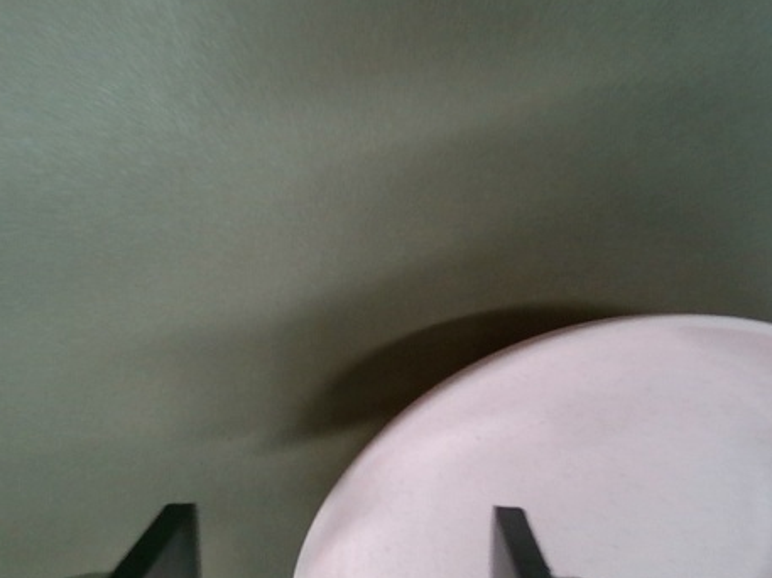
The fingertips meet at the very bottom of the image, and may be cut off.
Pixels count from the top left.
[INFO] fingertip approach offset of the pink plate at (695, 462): 4.6 cm
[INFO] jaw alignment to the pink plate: right 11.0 cm, up 0.9 cm
